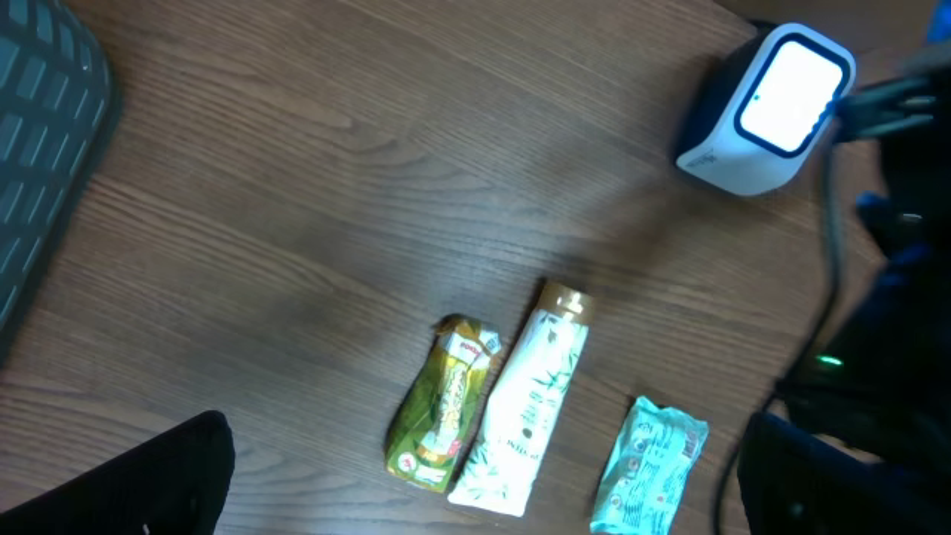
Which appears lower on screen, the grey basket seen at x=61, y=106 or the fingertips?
the fingertips

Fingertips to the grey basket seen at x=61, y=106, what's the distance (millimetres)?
about 362 millimetres

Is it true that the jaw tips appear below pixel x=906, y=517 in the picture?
no

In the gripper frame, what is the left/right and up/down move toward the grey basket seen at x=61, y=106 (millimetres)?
264 millimetres to the left and 32 millimetres up

